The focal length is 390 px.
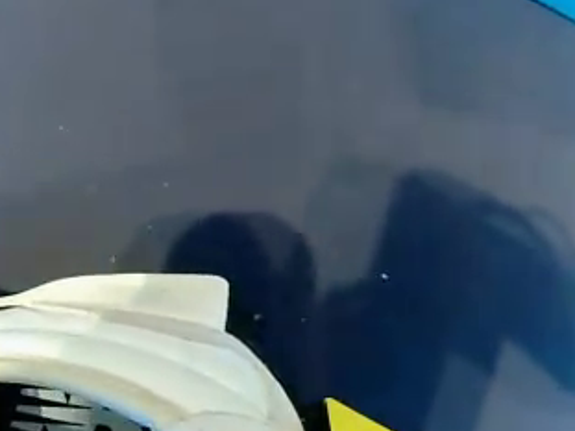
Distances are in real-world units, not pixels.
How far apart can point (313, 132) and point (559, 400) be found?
261 millimetres

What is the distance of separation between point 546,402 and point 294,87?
272mm

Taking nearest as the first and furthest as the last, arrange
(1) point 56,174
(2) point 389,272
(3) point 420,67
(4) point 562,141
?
(1) point 56,174 → (2) point 389,272 → (3) point 420,67 → (4) point 562,141

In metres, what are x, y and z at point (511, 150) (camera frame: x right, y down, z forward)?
(0.151, -0.048, 0.232)

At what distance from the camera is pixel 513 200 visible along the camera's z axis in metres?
0.23

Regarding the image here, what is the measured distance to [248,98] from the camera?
196 mm

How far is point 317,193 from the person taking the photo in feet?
0.64

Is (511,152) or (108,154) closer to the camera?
(108,154)

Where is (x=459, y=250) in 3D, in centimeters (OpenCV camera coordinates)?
(10.0, 1.9, 21.0)

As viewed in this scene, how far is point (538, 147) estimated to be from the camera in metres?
0.24

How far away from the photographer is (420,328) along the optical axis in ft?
0.65

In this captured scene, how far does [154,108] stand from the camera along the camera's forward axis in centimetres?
18.4

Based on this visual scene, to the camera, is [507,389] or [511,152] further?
[511,152]

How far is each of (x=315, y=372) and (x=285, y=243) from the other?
0.07m

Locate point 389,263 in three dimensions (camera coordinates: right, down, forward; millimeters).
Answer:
(53, 25, 199)

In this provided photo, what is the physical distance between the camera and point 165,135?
18.4cm

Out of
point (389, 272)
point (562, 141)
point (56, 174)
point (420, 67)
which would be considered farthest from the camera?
point (562, 141)

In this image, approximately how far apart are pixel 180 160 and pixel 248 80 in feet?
0.18

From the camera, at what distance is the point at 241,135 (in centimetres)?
19.2

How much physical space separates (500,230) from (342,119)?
0.395 ft

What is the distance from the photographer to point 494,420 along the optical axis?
7.87 inches

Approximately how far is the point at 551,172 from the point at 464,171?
90 mm

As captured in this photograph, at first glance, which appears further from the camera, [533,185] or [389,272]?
[533,185]
